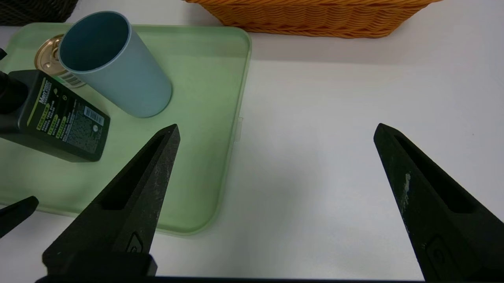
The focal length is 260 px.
the cup at pixel column 132, row 67 grasp width = 2.6 in
distance camera to the orange basket at pixel column 349, row 19 = 11.3 in
